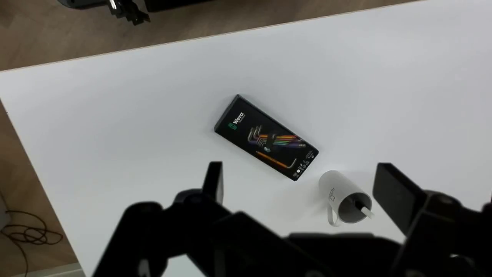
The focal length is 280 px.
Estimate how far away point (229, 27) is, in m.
1.27
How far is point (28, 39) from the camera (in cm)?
117.7
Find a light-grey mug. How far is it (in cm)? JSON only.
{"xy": [338, 187], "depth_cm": 67.5}
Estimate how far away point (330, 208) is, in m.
0.73
